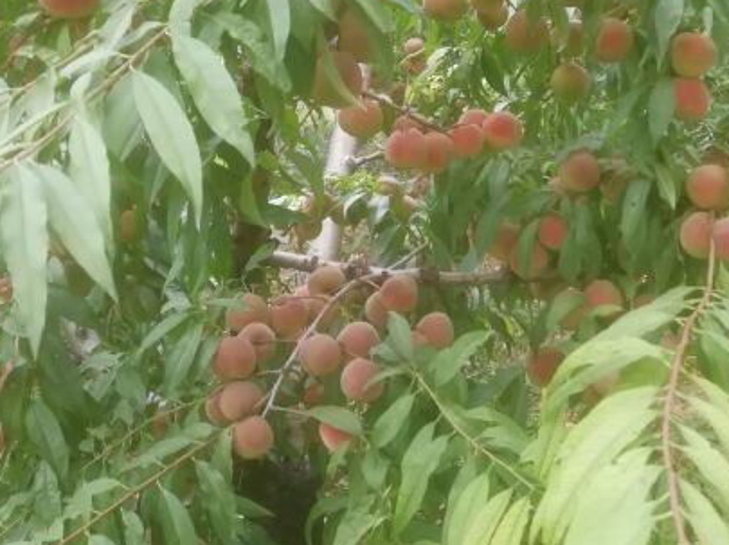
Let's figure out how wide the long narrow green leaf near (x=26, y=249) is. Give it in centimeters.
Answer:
3.0 cm
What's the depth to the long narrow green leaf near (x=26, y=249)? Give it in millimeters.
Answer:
982 mm
